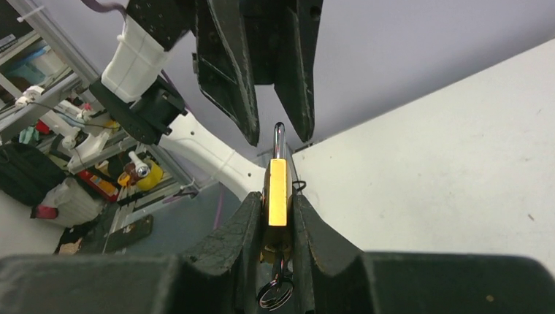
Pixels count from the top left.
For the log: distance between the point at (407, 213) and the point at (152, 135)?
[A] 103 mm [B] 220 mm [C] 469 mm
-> [C] 469 mm
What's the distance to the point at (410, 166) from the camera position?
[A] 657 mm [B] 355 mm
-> [A] 657 mm
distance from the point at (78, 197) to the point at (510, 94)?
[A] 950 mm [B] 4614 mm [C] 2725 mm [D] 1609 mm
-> [C] 2725 mm
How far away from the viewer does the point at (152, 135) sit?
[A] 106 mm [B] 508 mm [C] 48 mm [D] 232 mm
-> [B] 508 mm
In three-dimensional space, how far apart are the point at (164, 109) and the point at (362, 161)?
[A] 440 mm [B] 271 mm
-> [A] 440 mm
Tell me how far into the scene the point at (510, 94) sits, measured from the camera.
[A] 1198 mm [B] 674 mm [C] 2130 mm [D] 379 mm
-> [B] 674 mm
